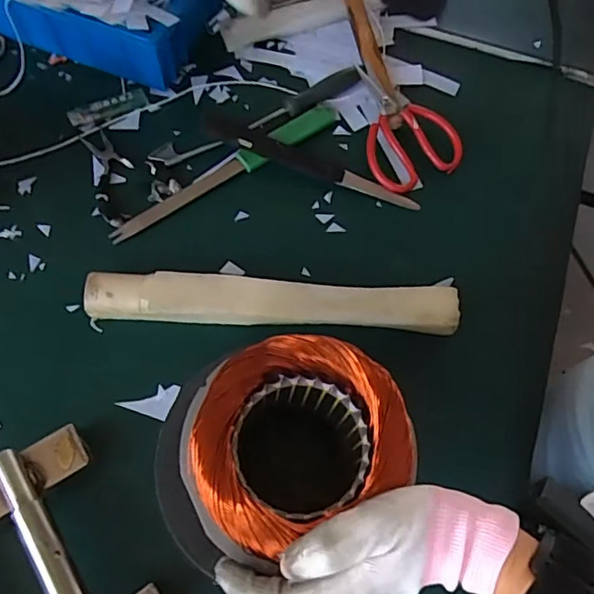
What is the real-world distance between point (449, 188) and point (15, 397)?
464 millimetres

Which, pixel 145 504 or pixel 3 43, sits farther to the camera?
pixel 3 43

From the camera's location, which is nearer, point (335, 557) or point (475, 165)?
point (335, 557)

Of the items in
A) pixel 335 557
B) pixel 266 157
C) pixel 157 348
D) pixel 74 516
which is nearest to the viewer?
pixel 335 557

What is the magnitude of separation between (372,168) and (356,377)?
297mm

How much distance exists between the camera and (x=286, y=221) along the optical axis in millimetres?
553

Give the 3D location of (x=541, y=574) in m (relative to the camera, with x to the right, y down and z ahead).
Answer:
(0.124, 0.141, 0.277)

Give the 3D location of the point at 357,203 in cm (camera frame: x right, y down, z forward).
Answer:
(6.3, -9.7, 56.6)

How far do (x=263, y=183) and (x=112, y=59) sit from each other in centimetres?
22.0

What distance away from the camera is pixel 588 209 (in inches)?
50.12

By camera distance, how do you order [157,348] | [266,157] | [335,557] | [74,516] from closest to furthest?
1. [335,557]
2. [74,516]
3. [157,348]
4. [266,157]

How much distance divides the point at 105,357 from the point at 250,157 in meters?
0.25

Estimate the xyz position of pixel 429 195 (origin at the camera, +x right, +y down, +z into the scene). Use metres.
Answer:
(0.140, -0.107, 0.576)

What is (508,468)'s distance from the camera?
0.61 metres

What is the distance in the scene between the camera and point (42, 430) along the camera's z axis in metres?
0.46

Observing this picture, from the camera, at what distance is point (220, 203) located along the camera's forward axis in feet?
1.81

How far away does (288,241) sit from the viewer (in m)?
0.55

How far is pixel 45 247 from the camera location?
52.6 centimetres

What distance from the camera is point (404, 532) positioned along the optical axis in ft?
0.93

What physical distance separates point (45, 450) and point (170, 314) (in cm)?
14.6

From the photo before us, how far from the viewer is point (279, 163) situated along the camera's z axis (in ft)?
1.87

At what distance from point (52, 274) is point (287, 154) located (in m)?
0.26

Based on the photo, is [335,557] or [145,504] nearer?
[335,557]
